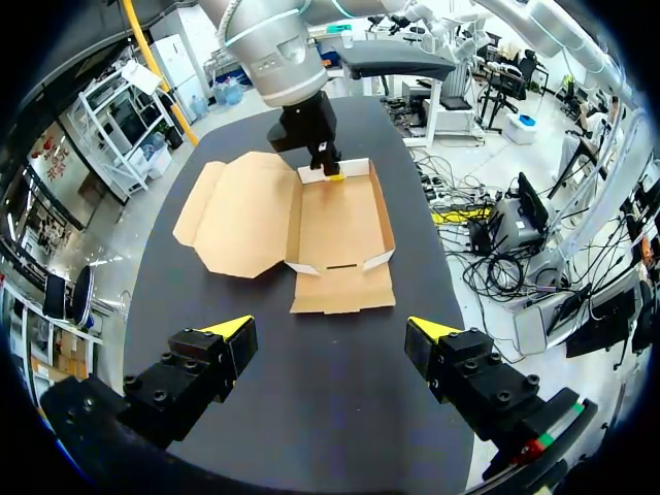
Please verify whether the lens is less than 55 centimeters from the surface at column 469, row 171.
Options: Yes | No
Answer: No
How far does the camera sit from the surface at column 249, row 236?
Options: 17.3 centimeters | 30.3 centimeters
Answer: 30.3 centimeters
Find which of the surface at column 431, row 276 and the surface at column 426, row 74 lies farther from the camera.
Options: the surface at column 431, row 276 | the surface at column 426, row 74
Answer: the surface at column 426, row 74
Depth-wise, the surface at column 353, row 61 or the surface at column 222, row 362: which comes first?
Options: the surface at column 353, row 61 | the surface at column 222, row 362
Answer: the surface at column 222, row 362
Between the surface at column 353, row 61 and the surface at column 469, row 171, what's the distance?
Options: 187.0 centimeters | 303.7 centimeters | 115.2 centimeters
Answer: 115.2 centimeters
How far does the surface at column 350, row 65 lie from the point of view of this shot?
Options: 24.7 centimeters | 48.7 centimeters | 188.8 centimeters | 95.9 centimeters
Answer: 95.9 centimeters
